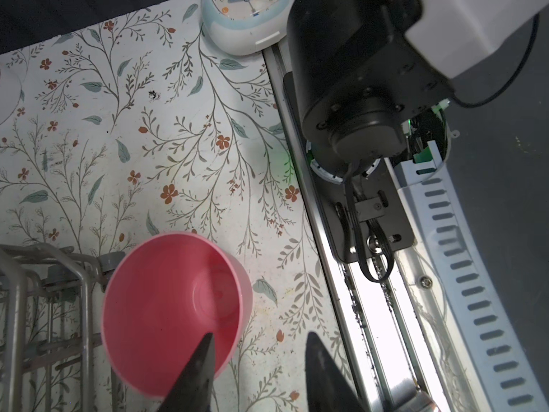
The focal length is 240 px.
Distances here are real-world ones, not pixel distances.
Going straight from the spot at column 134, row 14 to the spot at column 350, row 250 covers 0.388 m.
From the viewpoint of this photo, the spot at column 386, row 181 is 0.236 m away.
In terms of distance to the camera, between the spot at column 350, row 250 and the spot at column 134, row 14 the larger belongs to the spot at column 134, row 14.
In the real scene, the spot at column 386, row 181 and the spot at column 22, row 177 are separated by 0.401 m, point to point.
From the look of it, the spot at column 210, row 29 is 0.270 m from the camera.
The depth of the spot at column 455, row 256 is 0.224 m.
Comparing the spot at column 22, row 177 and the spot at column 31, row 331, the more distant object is the spot at column 22, row 177.
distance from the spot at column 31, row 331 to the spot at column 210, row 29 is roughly 0.350 m
